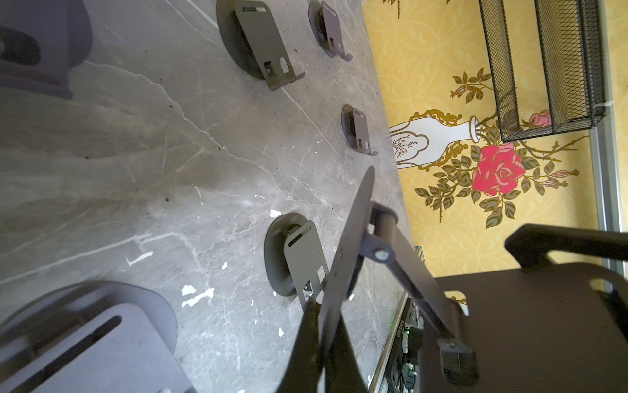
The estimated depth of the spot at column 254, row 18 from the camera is 0.23 m.
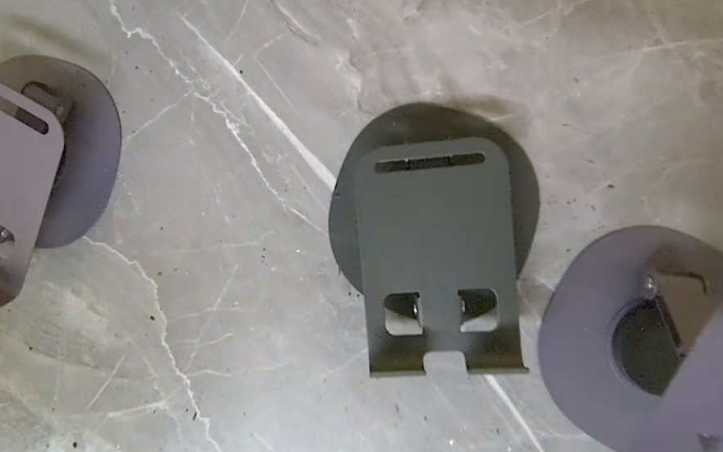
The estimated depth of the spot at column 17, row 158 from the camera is 0.22 m.
